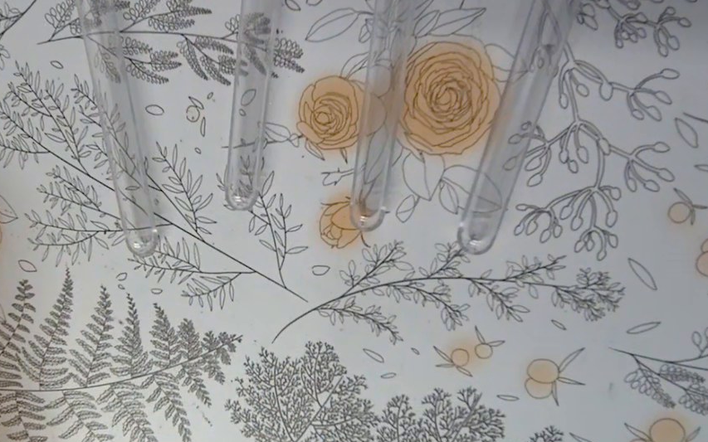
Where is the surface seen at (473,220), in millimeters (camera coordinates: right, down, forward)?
(42, 0, 220)

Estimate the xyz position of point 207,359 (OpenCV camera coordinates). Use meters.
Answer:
(-0.064, 0.056, 0.230)

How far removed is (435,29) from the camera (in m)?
0.217

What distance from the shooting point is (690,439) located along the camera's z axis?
0.230m

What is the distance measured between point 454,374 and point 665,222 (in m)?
0.089

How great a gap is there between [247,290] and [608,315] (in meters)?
0.136

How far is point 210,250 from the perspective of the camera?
226 mm

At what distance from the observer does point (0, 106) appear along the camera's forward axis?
0.221m

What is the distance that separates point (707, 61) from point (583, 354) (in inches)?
4.05

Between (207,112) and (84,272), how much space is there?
8.6cm

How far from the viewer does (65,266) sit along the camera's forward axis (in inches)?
8.95

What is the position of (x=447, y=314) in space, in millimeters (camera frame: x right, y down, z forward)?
(34, 35, 227)

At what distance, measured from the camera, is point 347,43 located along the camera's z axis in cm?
21.8

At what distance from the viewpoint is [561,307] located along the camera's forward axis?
0.226 meters

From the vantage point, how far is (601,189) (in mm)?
222

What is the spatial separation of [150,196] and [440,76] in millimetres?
122

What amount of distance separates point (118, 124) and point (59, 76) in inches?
1.31

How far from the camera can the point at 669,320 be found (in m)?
0.226
